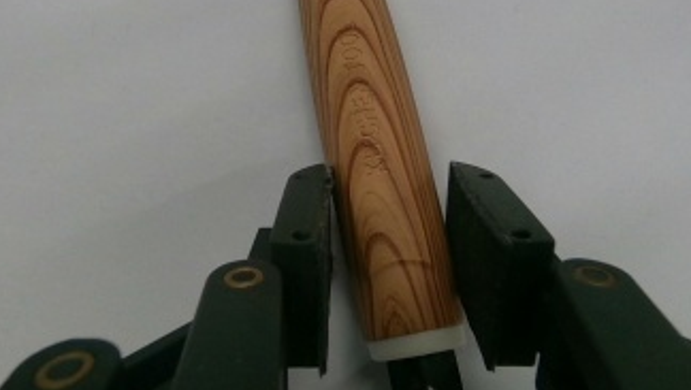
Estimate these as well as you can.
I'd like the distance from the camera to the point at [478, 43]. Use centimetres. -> Approx. 12.4 centimetres.
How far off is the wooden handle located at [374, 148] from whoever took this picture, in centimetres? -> Approx. 9.0 centimetres.
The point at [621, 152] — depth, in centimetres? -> Approx. 11.7 centimetres.
